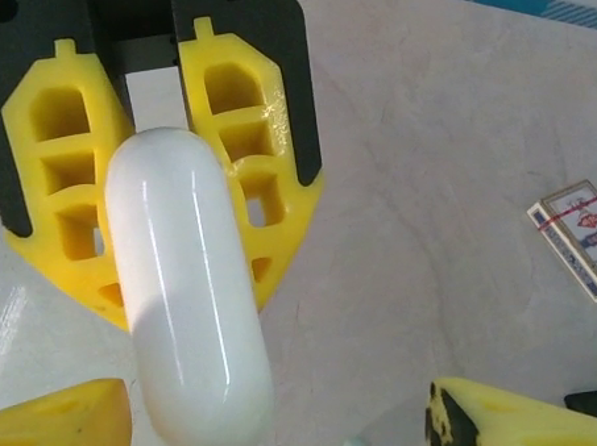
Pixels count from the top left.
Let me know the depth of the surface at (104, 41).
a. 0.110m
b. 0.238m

a

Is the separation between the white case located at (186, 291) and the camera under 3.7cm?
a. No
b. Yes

a

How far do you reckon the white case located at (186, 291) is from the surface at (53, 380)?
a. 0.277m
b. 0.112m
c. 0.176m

a

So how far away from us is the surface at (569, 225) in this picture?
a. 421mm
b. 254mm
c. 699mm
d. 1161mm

a

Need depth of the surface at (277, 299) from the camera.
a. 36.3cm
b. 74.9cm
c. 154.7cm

a

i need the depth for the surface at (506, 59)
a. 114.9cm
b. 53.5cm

b

